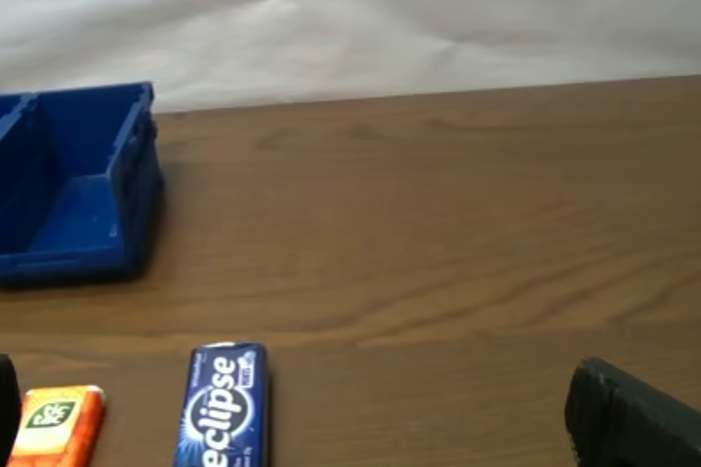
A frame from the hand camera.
How far do the fingertips need to slide left or right to match up with the blue mint box at (223, 421)?
=> For the blue mint box at (223, 421): 3.5cm left.
fingers -> the orange box at (62, 411): lateral, vertical, depth?
=> Should be 11.5cm left, 15.4cm down and 11.5cm forward.
For the blue mint box at (223, 421), give the up-or-down offset from the gripper's boresight in the wrist image.
=> 14.3cm down relative to the gripper axis.
